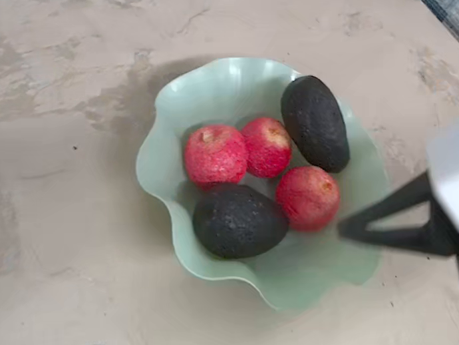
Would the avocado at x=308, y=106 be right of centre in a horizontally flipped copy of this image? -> no
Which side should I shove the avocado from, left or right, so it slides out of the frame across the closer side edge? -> left
